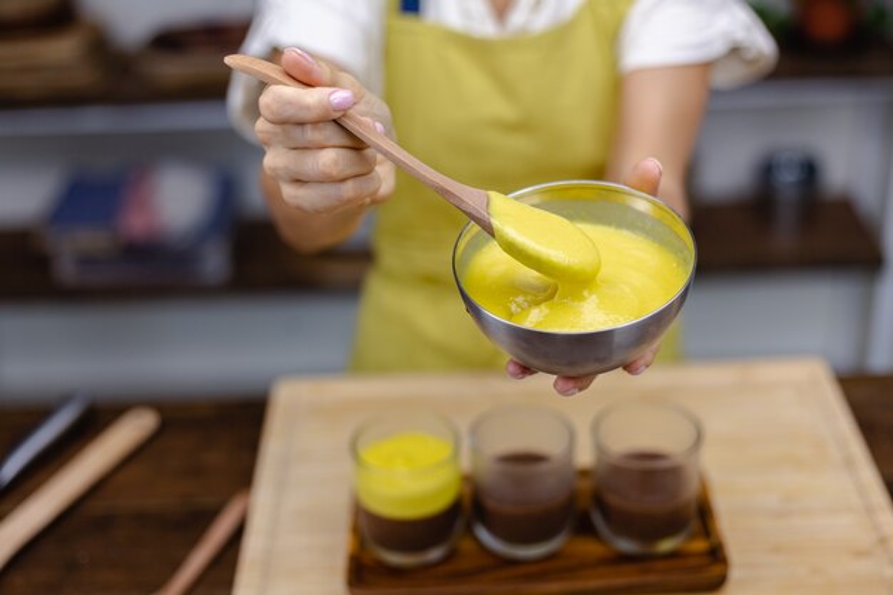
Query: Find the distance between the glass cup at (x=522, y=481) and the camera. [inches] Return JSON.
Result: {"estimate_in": 43.8}
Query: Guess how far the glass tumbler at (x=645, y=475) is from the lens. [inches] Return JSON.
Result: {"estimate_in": 43.6}
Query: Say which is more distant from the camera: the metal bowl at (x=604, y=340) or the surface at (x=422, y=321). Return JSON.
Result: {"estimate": "surface at (x=422, y=321)"}
